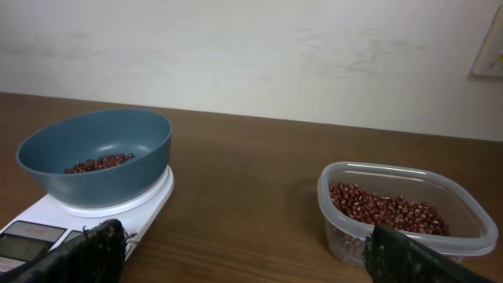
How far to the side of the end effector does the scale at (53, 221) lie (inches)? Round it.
About 9 inches to the left.

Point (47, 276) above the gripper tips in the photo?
No.

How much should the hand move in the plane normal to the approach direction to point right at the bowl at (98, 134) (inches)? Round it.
It's 9 inches to the left and 3 inches down.

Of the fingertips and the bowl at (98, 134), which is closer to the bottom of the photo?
The fingertips are nearer the bottom of the photo than the bowl at (98, 134).

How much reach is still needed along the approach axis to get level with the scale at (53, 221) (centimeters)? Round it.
Approx. 16 centimeters.

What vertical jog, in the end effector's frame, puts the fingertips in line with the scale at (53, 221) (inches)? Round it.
You'd move 5 inches down.

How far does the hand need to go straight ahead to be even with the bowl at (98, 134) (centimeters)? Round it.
Approx. 28 centimeters.

